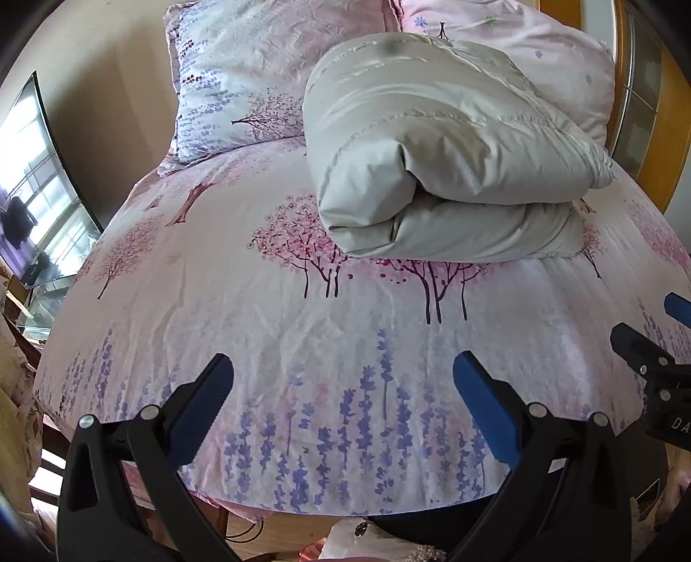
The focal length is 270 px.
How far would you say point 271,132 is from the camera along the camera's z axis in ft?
1.271

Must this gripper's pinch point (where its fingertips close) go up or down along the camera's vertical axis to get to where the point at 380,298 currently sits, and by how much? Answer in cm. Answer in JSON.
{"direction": "up", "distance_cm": 2.5}

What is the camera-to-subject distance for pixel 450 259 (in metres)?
0.166

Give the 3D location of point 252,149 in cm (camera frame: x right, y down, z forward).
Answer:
(-15.3, -22.6, 39.1)

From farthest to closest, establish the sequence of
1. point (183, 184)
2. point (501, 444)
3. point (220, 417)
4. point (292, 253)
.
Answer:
point (183, 184) → point (292, 253) → point (220, 417) → point (501, 444)

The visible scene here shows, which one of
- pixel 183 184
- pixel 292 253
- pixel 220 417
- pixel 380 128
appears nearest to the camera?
pixel 380 128

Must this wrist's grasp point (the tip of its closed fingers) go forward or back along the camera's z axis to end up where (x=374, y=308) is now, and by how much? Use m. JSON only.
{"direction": "forward", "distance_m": 0.048}

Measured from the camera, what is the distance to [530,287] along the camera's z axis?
0.176m

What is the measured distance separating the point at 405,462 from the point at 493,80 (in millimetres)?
247

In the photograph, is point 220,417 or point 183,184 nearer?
point 220,417

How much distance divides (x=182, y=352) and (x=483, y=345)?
207 millimetres

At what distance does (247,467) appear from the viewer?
11.4cm

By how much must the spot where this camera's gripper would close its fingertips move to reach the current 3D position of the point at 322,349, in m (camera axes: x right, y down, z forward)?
(-0.012, 0.006, 0.031)

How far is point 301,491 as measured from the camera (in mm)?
105

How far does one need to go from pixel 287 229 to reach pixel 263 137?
26.6 centimetres

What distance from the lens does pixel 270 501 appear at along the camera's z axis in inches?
3.96

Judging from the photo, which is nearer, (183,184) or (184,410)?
(184,410)

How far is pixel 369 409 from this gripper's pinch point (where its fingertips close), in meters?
0.037

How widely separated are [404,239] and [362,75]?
0.401ft

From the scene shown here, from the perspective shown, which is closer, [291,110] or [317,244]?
[317,244]

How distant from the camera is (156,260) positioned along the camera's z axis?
237 millimetres

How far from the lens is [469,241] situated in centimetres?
14.9

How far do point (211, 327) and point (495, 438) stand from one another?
0.184 m

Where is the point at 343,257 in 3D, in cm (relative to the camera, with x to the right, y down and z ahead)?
(0.0, -2.1, 21.2)

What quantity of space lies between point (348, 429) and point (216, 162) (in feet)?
1.461

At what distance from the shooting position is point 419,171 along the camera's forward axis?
10.7 cm

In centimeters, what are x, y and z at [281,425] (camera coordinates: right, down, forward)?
(-3.4, 7.8, 13.1)
